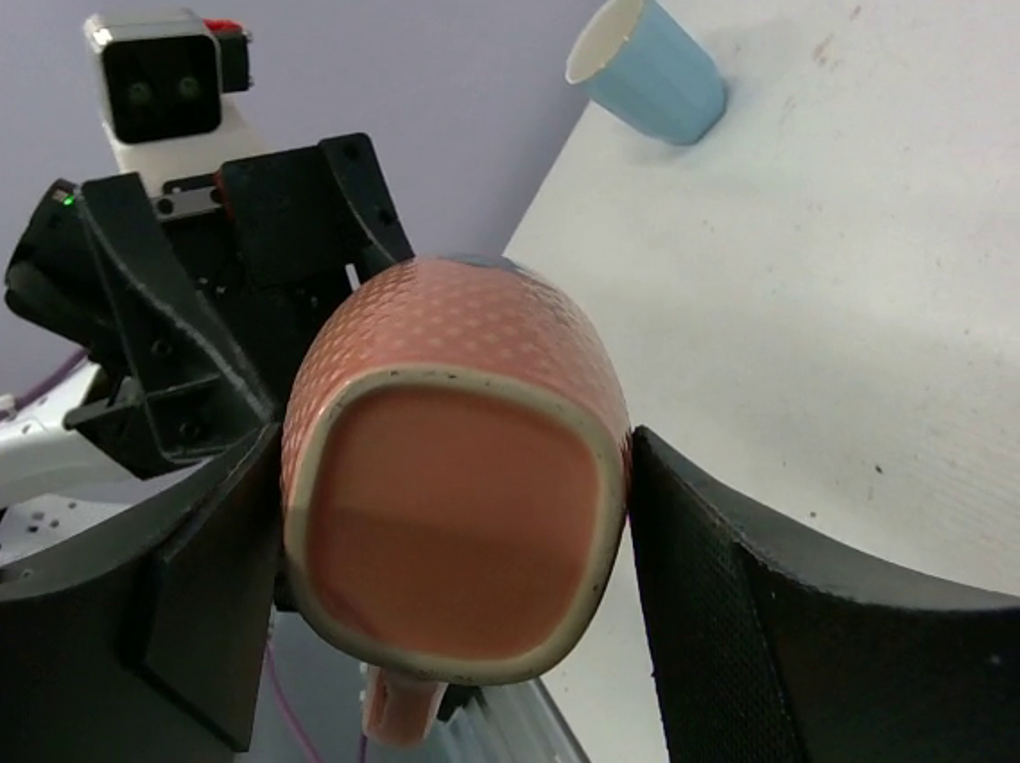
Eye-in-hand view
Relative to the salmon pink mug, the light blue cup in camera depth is farther.
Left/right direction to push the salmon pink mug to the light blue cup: right.
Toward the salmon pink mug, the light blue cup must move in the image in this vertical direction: down.
